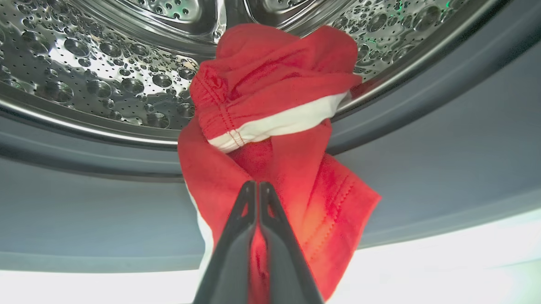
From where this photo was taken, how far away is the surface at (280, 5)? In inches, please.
14.6 in
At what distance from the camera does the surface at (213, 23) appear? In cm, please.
37.6 cm
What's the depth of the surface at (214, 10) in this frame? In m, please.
0.363 m
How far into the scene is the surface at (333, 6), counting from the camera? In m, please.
0.348 m
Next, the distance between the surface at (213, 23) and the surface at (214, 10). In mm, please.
19 mm
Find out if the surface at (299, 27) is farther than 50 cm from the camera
No
